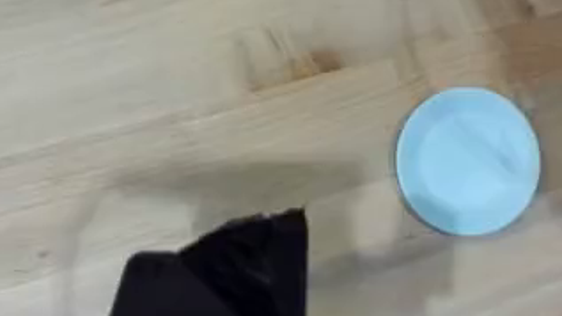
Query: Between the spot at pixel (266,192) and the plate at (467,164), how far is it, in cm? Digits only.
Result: 15.7
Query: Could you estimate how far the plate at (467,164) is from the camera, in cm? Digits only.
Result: 49.7
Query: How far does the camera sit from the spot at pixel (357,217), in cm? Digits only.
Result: 49.2
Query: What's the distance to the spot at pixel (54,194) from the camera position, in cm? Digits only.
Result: 47.8
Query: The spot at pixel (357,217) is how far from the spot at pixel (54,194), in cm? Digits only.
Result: 22.5
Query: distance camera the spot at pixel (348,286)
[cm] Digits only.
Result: 48.8
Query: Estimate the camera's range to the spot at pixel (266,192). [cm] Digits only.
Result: 48.9
